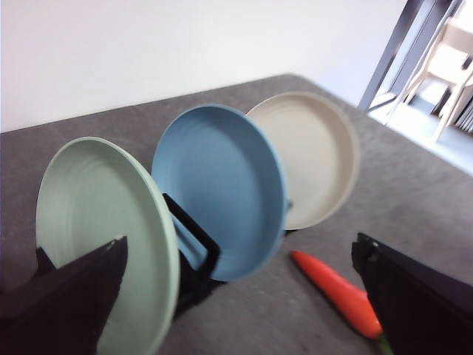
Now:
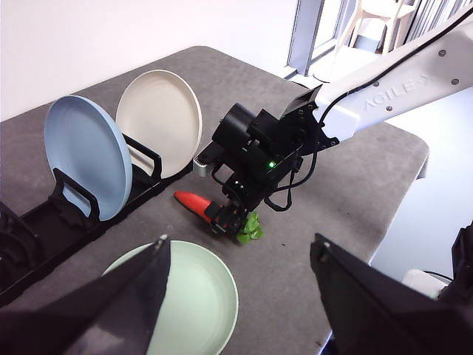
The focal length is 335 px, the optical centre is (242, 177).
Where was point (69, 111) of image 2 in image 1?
[200, 125]
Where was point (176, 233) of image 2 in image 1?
[303, 314]
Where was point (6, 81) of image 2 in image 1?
[100, 73]
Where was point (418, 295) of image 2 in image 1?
on the gripper
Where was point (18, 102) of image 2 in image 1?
[105, 99]
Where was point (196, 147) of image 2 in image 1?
[341, 199]
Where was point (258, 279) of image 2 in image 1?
out of view
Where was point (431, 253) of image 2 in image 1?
out of view
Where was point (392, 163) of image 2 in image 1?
out of view
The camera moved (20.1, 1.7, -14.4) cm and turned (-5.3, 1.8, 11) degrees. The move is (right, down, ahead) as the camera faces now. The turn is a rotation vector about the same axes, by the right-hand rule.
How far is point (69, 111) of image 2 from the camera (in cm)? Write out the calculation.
Same point in image 1: (200, 125)
Lens distortion: small
Without the rotation = (200, 125) rotated by (5.3, -1.8, -11) degrees = (176, 103)
Shift in x = 176 - 69 = 107 px
Pixels from centre = 176 - 242 = -66 px
Depth = (focal length * move right - pixels from centre * move ahead) / shift = (335 * 20.1 - (-66) * (-14.4)) / 107 = (6733.5 - 950.4) / 107 = 5783.1 / 107 = 54.0 cm
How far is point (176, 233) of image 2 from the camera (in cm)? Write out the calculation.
Same point in image 1: (303, 314)
Lens distortion: small
Without the rotation = (303, 314) rotated by (5.3, -1.8, -11) degrees = (312, 266)
Shift in x = 312 - 176 = 136 px
Pixels from centre = 312 - 242 = 70 px
Depth = (focal length * move right - pixels from centre * move ahead) / shift = (335 * 20.1 - 70 * (-14.4)) / 136 = (6733.5 - (-1008)) / 136 = 7741.5 / 136 = 56.9 cm
